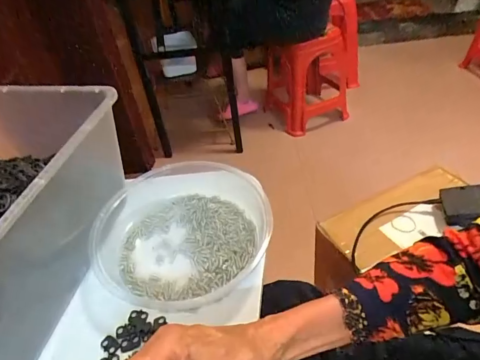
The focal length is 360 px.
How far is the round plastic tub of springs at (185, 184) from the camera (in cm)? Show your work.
Edges: (89, 235), (271, 235)
Physical span ~ 19.9 cm
Span in pixels = 271 - 89 = 182 px
Depth = focal length * physical span / span in pixels = 360 * 19.9 / 182 = 39.4 cm
